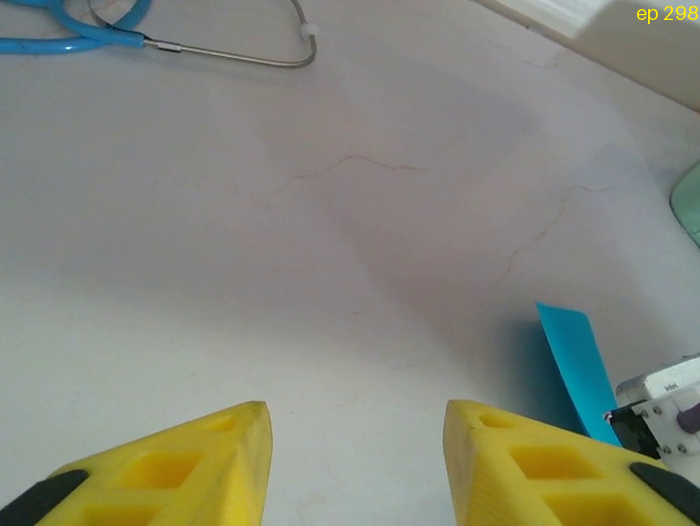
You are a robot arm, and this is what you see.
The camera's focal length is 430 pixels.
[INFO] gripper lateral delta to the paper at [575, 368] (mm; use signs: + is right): +161
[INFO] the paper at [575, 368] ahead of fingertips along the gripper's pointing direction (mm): 180
